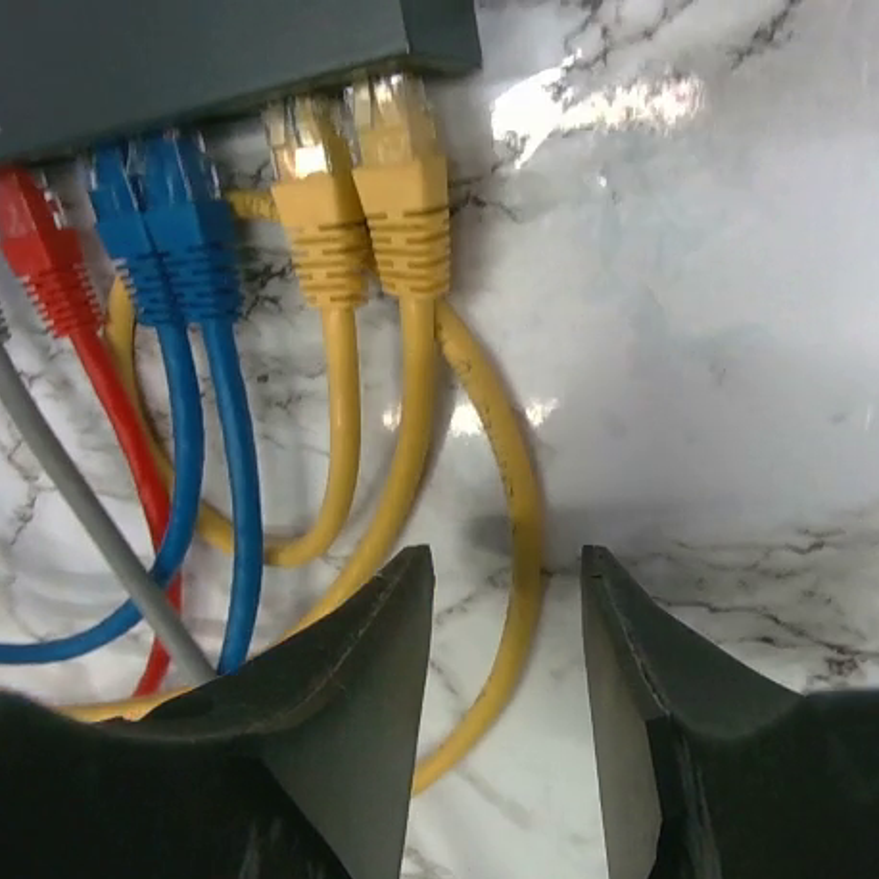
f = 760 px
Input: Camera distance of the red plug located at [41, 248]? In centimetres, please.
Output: 15.3 cm.
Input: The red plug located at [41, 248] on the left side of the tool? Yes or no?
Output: Yes.
